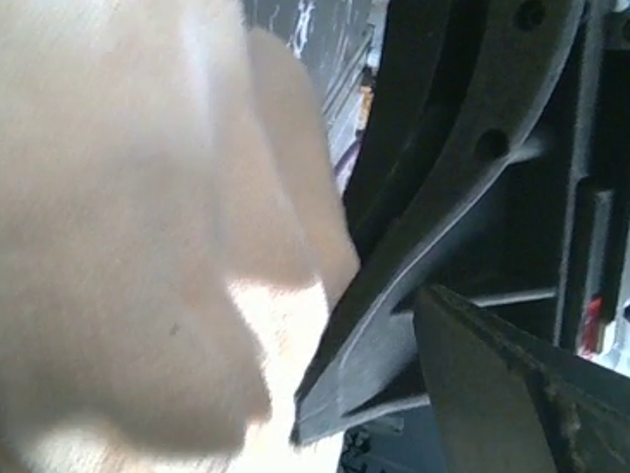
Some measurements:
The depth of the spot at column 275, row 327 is 13.2 centimeters.
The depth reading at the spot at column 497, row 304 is 18.6 centimeters.
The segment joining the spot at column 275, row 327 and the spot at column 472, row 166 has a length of 6.5 centimeters.
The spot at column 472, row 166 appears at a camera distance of 16.5 centimeters.
